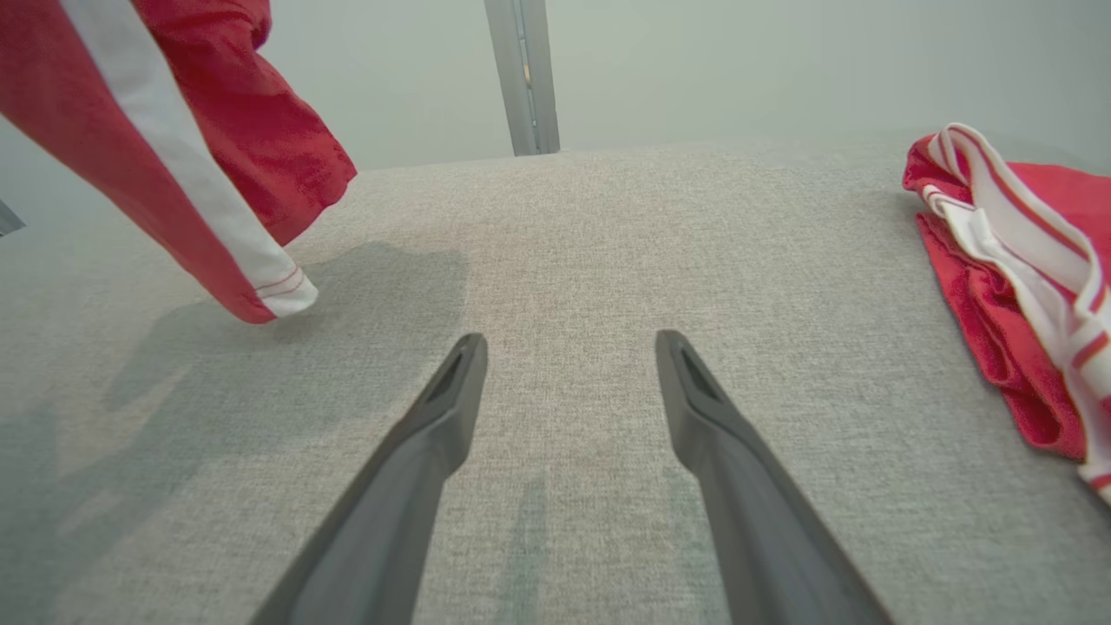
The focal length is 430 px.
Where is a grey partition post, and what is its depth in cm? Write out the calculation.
Position in the image: (515, 59)
Edge pixels: (500, 78), (551, 73)
Span in pixels = sqrt((551 - 500)**2 + (78 - 73)**2) = 51 px
Real span ~ 7.4 cm
Depth = focal length * real span / span in pixels = 430 * 7.4 / 51 = 62.4 cm
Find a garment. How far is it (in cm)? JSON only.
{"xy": [175, 122], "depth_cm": 12.7}
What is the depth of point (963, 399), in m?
0.150
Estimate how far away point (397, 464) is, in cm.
6.9
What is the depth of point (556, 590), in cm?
12.4
